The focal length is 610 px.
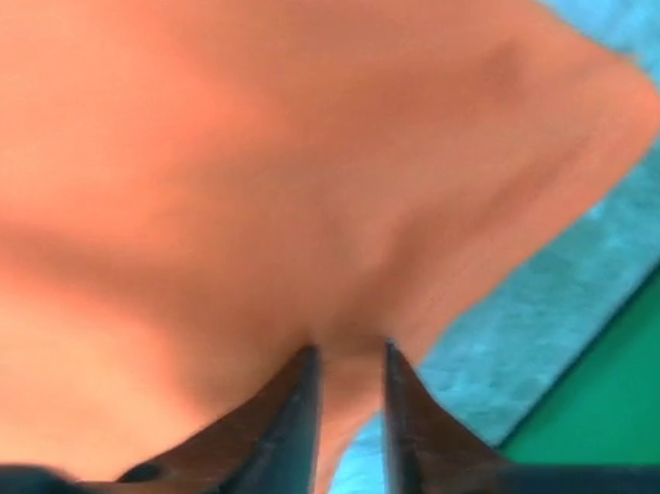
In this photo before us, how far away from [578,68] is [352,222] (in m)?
0.056

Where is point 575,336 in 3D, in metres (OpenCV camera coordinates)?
(0.081, 0.029, 0.194)

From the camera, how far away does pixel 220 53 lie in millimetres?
102

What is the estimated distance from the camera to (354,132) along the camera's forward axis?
11.7 cm

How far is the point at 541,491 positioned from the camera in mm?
34

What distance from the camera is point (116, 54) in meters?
0.096

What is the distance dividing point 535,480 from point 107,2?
0.285ft

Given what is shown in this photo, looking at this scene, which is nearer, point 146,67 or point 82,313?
point 146,67

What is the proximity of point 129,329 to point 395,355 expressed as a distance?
58 millimetres

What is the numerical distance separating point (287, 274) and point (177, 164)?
0.111 feet

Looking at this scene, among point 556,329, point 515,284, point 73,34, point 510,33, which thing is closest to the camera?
point 73,34

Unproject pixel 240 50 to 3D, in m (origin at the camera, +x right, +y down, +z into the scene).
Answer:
(-0.014, -0.032, 0.102)

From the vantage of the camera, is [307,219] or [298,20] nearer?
[298,20]

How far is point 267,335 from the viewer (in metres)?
0.139

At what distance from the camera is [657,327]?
176mm

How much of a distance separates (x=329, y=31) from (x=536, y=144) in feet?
0.175

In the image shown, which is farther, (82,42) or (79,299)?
(79,299)

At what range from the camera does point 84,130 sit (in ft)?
0.336

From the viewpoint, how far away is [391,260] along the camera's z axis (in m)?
0.137

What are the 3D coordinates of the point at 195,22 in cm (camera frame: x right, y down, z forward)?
(-2.0, -3.4, 9.7)

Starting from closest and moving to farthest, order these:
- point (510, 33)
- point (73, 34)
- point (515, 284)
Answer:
point (73, 34), point (510, 33), point (515, 284)

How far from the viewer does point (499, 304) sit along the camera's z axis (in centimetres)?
16.8

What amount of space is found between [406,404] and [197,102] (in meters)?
0.062
